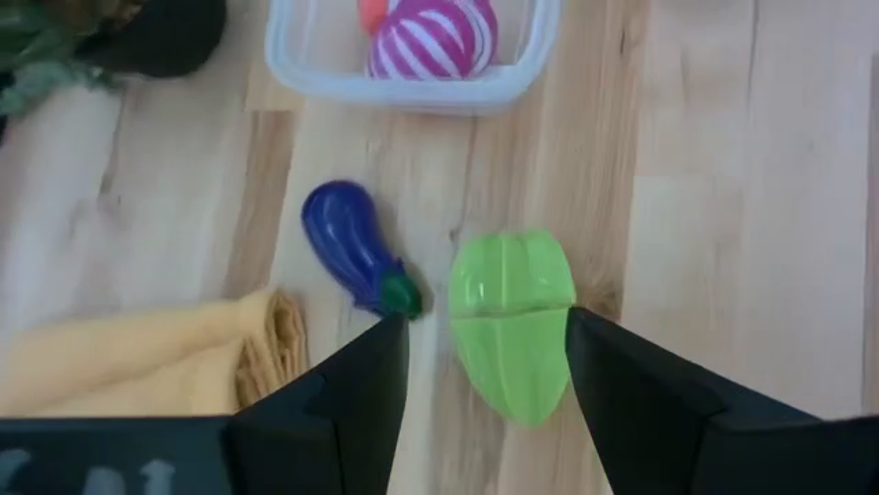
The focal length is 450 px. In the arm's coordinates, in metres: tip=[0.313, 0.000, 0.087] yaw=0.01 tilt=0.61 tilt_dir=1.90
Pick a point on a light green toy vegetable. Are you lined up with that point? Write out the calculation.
Light green toy vegetable: at (512, 321)
Going straight down, the gripper lands at: (505, 339)
Offset right in the picture ≈ 0.003 m
Offset up in the picture ≈ 0.007 m
Picture right, in the arm's axes = (cos(yaw), sin(yaw)) = (cos(0.01), sin(0.01)) = (1.000, 0.010)
Picture up, in the arm's axes = (-sin(yaw), cos(yaw)) = (-0.010, 1.000)
Move = offset right * picture right + offset up * picture up = 0.003 * (1.000, 0.010) + 0.007 * (-0.010, 1.000) = (0.003, 0.007) m
New position = tip + move = (0.313, 0.000) + (0.003, 0.007) = (0.316, 0.007) m
Distance to move = sqrt(0.003^2 + 0.007^2) = 0.008 m
Lined up (within 0.02 m)? 0.008 < 0.02, so yes
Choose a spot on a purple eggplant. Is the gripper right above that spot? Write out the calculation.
Purple eggplant: at (352, 248)
Going straight down, the gripper lands at: (505, 339)
Offset right in the picture ≈ -0.067 m
Offset up in the picture ≈ 0.041 m
Picture right, in the arm's axes = (cos(yaw), sin(yaw)) = (cos(0.01), sin(0.01)) = (1.000, 0.010)
Picture up, in the arm's axes = (-sin(yaw), cos(yaw)) = (-0.010, 1.000)
Move = offset right * picture right + offset up * picture up = -0.067 * (1.000, 0.010) + 0.041 * (-0.010, 1.000) = (-0.067, 0.040) m
New position = tip + move = (0.313, 0.000) + (-0.067, 0.040) = (0.246, 0.040) m
Distance to move = sqrt((-0.067)^2 + 0.040^2) = 0.078 m
Lined up (within 0.02 m)? 0.078 >= 0.02, so no
